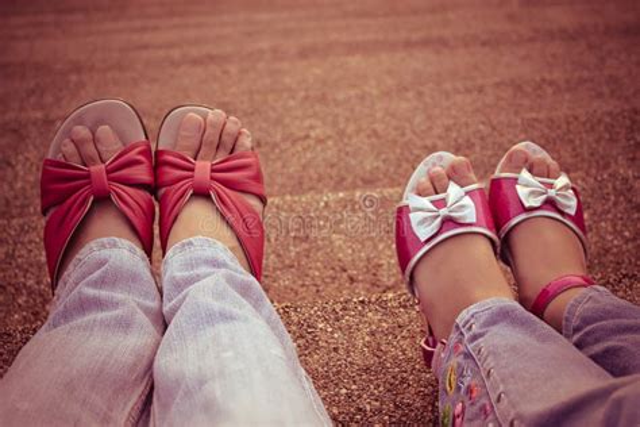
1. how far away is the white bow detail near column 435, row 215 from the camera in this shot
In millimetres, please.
Somewhere near 672 mm.
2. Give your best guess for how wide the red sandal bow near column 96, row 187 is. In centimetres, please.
The red sandal bow near column 96, row 187: about 9.7 cm.
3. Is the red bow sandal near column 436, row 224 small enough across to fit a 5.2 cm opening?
no
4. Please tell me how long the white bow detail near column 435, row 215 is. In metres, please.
Maybe 0.051 m.
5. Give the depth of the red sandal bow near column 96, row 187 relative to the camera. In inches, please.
The red sandal bow near column 96, row 187 sits about 27.2 in away.
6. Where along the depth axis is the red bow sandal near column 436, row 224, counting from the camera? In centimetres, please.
I'd estimate 66.4 cm.
